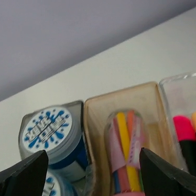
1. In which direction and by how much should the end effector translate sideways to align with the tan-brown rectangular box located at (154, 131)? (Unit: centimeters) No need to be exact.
right: 7
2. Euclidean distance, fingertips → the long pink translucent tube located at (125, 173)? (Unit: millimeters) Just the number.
46
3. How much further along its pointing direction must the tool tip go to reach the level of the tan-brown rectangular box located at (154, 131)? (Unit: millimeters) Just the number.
73
